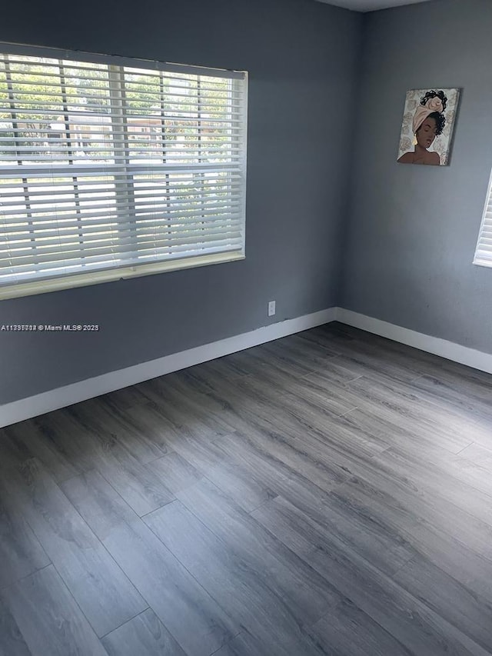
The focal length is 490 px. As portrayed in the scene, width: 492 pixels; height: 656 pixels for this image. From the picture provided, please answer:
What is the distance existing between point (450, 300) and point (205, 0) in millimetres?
2600

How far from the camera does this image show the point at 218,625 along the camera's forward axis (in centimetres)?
169

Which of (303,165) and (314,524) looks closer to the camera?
(314,524)

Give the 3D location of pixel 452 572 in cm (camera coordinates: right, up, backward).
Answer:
(81, -95, -191)

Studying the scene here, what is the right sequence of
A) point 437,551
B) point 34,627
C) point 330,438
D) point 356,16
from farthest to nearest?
1. point 356,16
2. point 330,438
3. point 437,551
4. point 34,627

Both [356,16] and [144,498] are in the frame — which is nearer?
[144,498]

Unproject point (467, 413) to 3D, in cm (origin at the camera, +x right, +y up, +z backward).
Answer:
(137, -53, -303)

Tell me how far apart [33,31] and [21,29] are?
0.18 feet

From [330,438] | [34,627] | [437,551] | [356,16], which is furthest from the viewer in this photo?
[356,16]

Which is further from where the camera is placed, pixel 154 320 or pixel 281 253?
pixel 281 253

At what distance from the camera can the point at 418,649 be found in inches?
63.9

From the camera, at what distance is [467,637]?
5.45 ft

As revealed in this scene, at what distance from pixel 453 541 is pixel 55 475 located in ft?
6.06

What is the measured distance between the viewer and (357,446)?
269 centimetres

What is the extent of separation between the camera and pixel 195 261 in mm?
3367

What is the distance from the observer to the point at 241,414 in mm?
2963

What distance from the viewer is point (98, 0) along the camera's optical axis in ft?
8.18

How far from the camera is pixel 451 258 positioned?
3.63 metres

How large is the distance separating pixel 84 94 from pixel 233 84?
107 cm

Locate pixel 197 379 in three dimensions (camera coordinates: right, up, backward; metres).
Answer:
(-0.33, -0.35, -3.36)

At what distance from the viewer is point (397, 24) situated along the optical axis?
11.7 ft

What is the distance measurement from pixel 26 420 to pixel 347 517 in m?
1.86

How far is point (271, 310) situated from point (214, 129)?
143 cm
